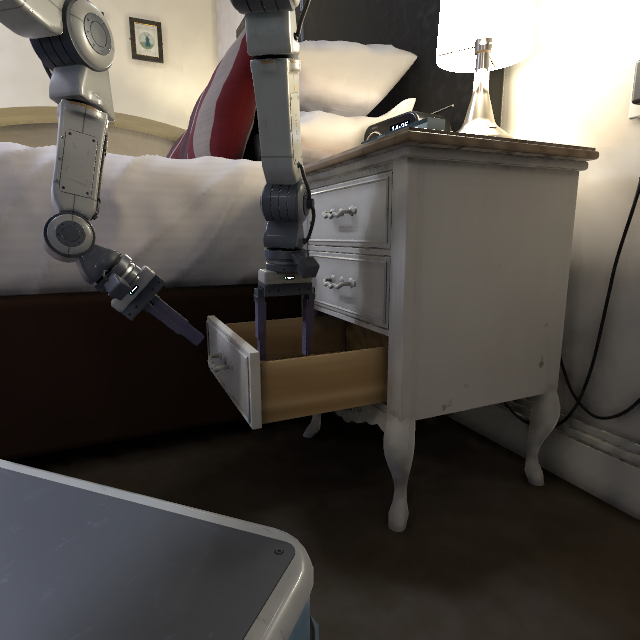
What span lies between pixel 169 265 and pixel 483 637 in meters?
0.767

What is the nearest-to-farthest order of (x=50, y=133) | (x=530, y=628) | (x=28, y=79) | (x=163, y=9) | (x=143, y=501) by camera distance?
(x=143, y=501)
(x=530, y=628)
(x=28, y=79)
(x=163, y=9)
(x=50, y=133)

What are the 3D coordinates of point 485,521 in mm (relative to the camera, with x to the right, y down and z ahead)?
(264, 322, 708)

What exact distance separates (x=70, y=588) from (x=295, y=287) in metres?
0.500

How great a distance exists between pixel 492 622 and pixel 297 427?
602mm

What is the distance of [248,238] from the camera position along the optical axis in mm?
921

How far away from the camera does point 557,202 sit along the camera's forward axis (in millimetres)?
706

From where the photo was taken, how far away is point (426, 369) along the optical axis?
0.654 m

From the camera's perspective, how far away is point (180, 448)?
956mm

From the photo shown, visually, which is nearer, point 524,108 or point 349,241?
point 349,241

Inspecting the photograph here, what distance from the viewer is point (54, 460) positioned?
2.977ft

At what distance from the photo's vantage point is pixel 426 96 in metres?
1.004

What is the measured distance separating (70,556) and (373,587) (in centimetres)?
39.8

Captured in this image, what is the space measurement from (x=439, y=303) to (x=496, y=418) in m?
0.456

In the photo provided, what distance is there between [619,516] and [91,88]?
3.470ft

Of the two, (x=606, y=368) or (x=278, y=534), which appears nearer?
(x=278, y=534)

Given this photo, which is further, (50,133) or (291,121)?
(50,133)

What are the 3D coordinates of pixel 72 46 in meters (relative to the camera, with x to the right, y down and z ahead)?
(-0.344, -0.380, 0.616)

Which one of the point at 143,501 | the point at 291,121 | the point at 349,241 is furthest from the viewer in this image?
the point at 349,241

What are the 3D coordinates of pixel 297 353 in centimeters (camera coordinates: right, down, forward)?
(-4.7, 7.0, 92.6)

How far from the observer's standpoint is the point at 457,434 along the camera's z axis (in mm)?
1018

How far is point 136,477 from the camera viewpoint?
0.842m

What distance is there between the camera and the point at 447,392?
678 millimetres
